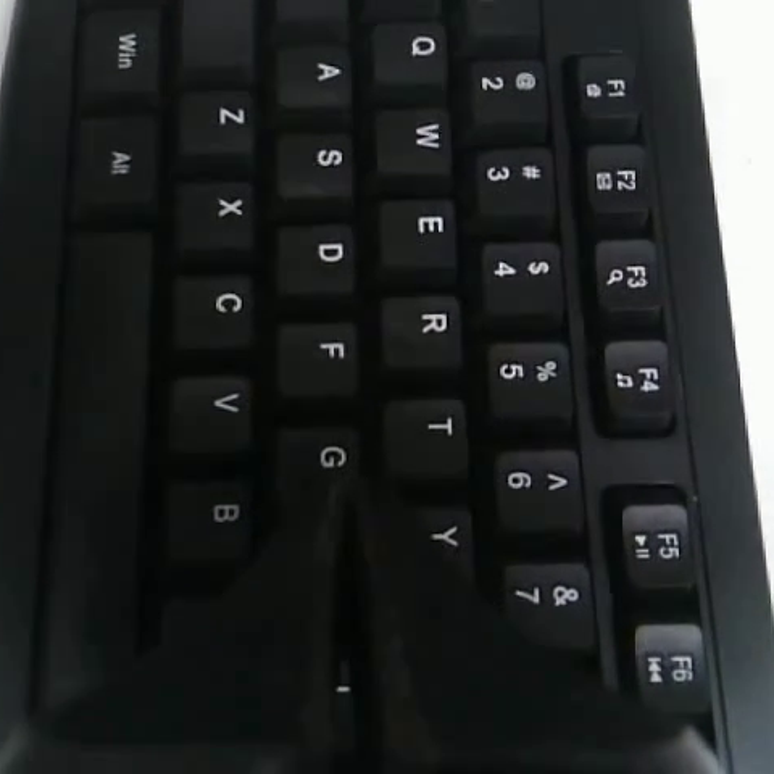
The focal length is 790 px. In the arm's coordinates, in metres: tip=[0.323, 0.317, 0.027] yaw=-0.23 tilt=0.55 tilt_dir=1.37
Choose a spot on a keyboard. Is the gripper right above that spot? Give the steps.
Keyboard: pixel (394, 242)
Where the gripper would land: (346, 569)
Offset right in the picture: about 0.009 m
Offset up in the picture: about 0.060 m
Picture right, in the arm's axes = (cos(yaw), sin(yaw)) = (cos(-0.23), sin(-0.23)) = (0.974, -0.228)
Picture up, in the arm's axes = (-sin(yaw), cos(yaw)) = (0.228, 0.974)
Move = offset right * picture right + offset up * picture up = 0.009 * (0.974, -0.228) + 0.060 * (0.228, 0.974) = (0.022, 0.056) m
Target = tip + move = (0.323, 0.317) + (0.022, 0.056) = (0.345, 0.373) m
Distance to move = sqrt(0.022^2 + 0.056^2) = 0.060 m
Lined up (within 0.02 m)? 0.060 >= 0.02, so no
